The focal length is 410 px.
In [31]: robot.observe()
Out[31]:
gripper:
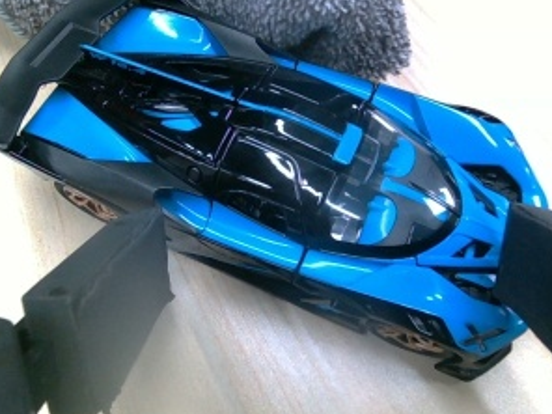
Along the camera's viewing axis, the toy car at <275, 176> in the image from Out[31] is 9.3 cm out.
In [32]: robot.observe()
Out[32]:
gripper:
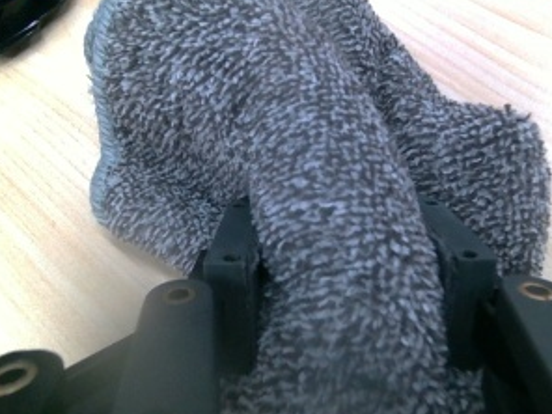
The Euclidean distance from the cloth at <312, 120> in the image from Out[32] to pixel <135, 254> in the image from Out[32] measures 5.4 cm.
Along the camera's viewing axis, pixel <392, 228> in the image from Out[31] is 9.4 cm out.
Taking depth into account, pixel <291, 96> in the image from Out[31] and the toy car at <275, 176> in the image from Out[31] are 2.1 cm apart.
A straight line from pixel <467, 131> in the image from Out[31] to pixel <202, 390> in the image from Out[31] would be 9.6 cm long.
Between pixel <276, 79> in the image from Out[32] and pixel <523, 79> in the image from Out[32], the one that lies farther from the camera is pixel <523, 79> in the image from Out[32].
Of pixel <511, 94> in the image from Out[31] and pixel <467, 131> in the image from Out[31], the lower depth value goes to pixel <467, 131> in the image from Out[31].
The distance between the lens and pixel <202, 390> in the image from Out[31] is 10.2 cm.
